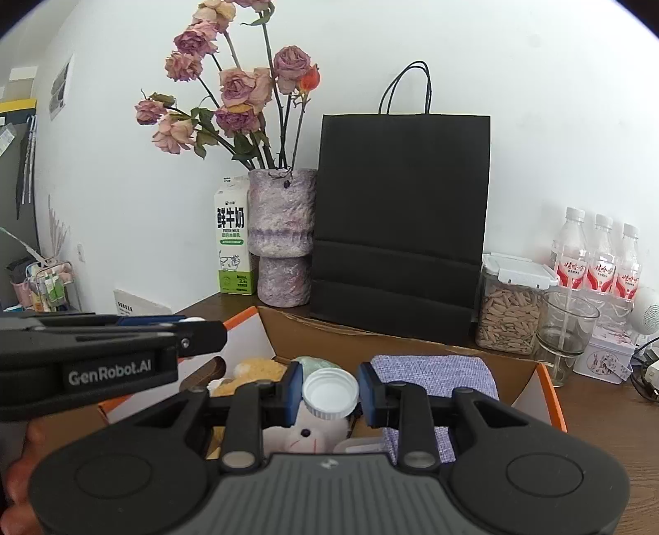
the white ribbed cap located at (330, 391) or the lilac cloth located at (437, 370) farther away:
the lilac cloth
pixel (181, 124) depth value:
0.426 m
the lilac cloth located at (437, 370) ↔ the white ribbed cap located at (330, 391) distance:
0.096 m
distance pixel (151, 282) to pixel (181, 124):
0.664 m
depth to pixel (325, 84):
0.523 m
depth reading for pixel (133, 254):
0.928 m
